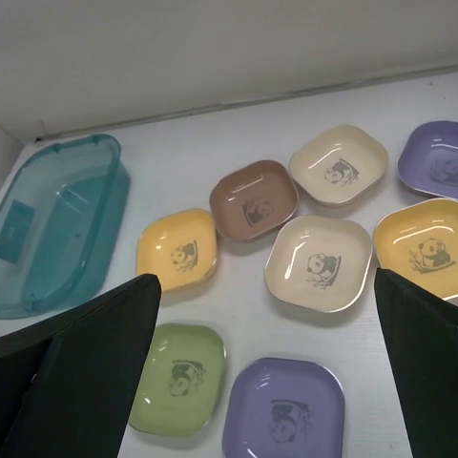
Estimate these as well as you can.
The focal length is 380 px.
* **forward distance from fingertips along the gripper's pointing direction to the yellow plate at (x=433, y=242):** 247 millimeters
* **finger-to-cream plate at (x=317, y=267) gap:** 420 millimeters
